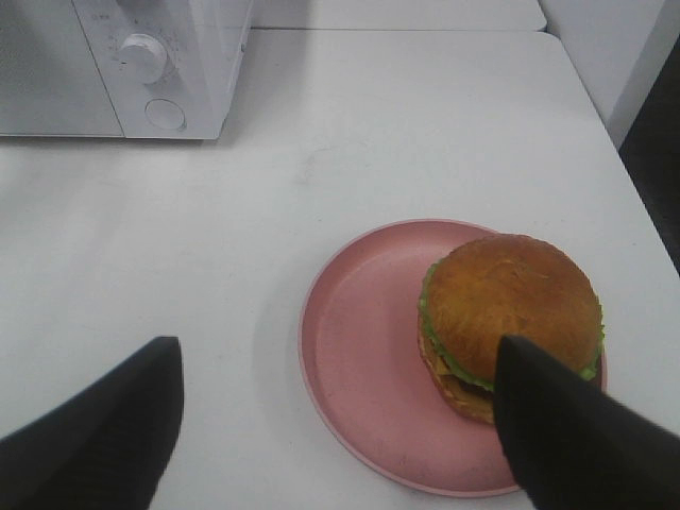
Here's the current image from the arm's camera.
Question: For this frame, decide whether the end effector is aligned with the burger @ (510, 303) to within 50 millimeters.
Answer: No.

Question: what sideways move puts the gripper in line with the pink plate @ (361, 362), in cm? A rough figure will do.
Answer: Estimate: 2 centimeters right.

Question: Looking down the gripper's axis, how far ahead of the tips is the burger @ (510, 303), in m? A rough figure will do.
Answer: About 0.17 meters.

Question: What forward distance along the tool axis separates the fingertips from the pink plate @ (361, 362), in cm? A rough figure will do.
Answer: 22 centimeters.

